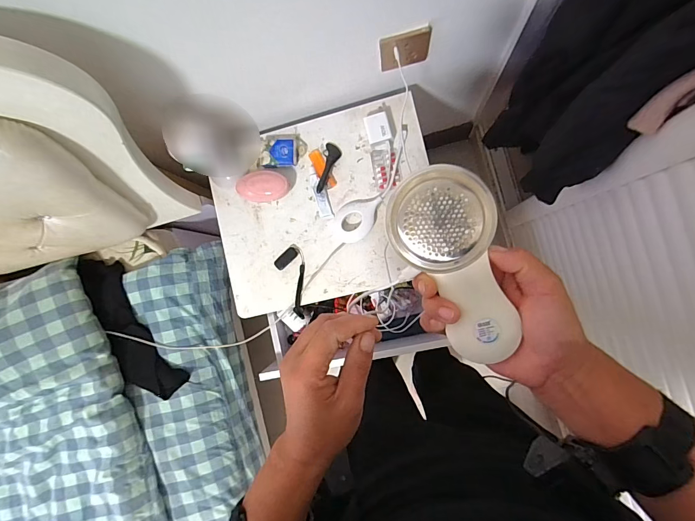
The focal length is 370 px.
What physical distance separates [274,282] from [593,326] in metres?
0.653

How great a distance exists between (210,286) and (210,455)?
1.208 ft

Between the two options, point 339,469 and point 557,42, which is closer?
point 339,469

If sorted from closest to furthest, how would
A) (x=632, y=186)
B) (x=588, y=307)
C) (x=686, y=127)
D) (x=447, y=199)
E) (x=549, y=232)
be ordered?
(x=447, y=199)
(x=686, y=127)
(x=632, y=186)
(x=588, y=307)
(x=549, y=232)

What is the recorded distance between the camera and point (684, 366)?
506 millimetres

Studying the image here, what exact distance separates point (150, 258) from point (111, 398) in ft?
0.996

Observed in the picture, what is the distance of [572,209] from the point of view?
2.283ft

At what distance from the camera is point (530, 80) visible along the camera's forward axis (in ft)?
1.992

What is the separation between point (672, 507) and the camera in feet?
0.773

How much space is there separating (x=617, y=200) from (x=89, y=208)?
31.68 inches

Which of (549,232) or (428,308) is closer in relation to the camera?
(428,308)

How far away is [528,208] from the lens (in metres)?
0.898

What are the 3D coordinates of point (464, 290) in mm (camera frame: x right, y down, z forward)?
(86, 22, 273)

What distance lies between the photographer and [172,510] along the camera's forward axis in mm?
793

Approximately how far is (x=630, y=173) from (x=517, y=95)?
25.2 centimetres

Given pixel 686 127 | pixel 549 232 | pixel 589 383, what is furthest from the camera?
pixel 549 232

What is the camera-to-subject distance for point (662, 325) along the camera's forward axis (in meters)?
0.528

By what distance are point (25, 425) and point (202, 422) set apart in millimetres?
345

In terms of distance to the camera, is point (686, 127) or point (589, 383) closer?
point (589, 383)

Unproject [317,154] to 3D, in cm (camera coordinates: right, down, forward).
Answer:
(-6.2, -22.3, 77.7)

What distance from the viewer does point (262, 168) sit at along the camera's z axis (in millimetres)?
794

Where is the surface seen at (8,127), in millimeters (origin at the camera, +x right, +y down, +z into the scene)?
(-393, -154, 429)

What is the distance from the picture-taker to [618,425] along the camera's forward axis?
0.246 m
